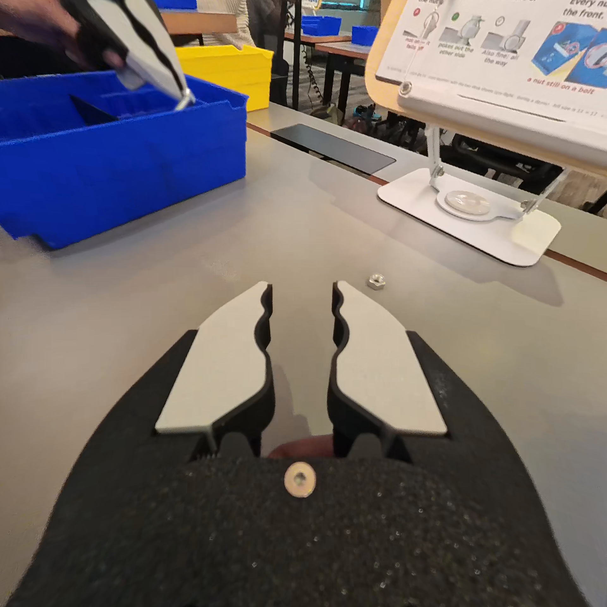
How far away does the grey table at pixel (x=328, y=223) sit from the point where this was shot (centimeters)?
approx. 33.6 centimeters
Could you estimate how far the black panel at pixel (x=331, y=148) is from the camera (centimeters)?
approx. 50.4 centimeters
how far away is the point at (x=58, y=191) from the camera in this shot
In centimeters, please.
approx. 24.1 centimeters
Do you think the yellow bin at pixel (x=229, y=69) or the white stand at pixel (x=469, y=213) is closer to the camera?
the white stand
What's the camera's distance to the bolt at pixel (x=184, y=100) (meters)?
approx. 0.295 meters
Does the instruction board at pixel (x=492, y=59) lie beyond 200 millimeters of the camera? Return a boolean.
true
